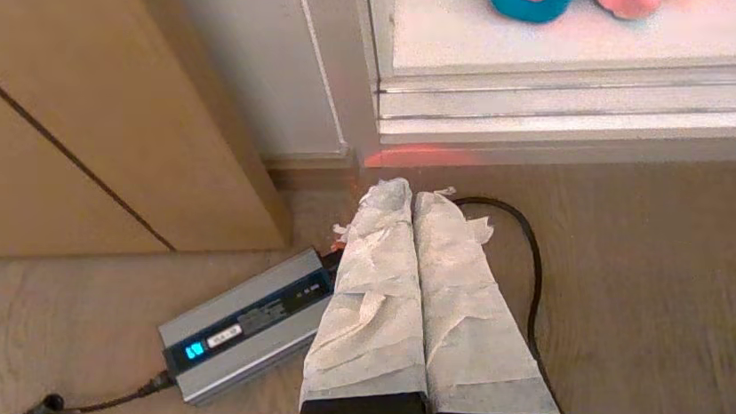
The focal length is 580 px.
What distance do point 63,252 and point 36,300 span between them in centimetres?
8.6

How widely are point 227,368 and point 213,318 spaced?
0.217 feet

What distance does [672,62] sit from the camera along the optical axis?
2.564 ft

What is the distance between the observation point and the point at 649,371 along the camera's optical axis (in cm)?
68.7

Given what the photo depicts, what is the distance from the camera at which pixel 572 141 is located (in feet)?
2.553

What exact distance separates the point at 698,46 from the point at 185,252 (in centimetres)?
75.1

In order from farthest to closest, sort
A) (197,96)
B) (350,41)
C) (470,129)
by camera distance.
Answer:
(470,129), (350,41), (197,96)

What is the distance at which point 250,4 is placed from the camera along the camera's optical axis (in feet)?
1.796

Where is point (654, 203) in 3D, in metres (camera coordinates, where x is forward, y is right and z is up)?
(0.780, 0.381, 0.004)

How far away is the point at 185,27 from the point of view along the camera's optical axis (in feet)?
1.485

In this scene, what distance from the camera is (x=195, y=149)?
0.547m

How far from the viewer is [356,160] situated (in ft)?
2.669

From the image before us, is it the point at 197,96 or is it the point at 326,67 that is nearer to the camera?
the point at 197,96

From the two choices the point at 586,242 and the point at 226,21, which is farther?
the point at 586,242

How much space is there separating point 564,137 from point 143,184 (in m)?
0.530

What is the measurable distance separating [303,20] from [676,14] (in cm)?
54.5

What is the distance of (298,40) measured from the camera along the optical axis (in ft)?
1.958

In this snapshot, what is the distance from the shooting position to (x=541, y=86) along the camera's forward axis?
788mm

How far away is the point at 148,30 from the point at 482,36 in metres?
0.532

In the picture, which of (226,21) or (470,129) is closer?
(226,21)

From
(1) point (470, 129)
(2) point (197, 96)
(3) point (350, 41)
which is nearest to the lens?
(2) point (197, 96)

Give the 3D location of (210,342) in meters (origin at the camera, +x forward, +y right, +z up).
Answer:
(0.693, -0.194, -0.165)

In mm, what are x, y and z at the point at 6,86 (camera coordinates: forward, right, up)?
(459, -294, 98)
